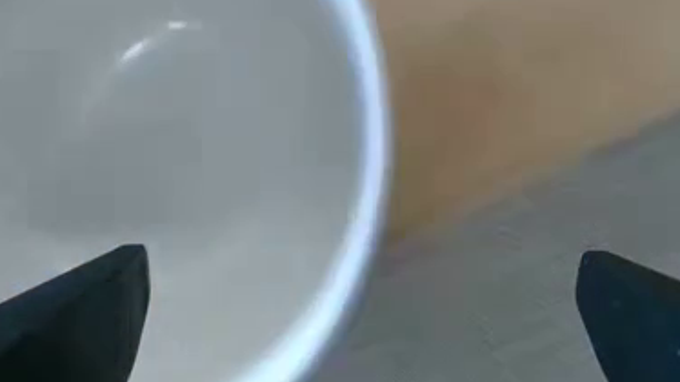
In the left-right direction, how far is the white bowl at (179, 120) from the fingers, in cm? 6.4 cm left.
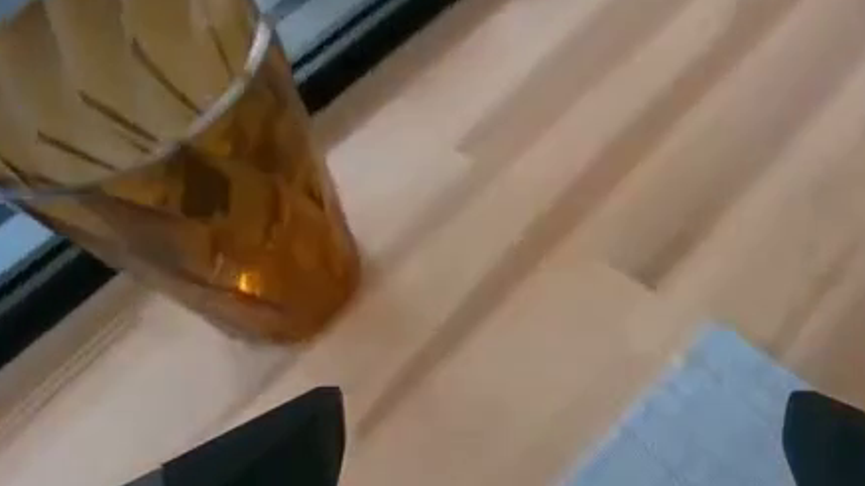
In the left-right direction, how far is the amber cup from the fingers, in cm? 14.1 cm left.
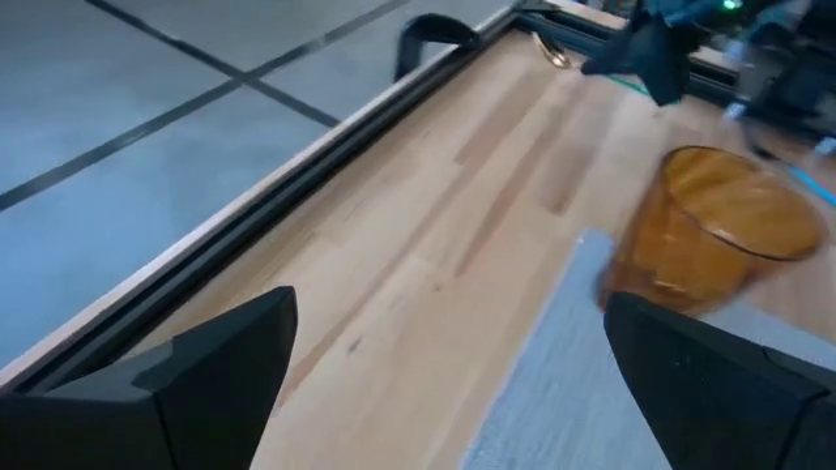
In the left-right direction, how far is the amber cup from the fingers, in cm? 14.1 cm right.
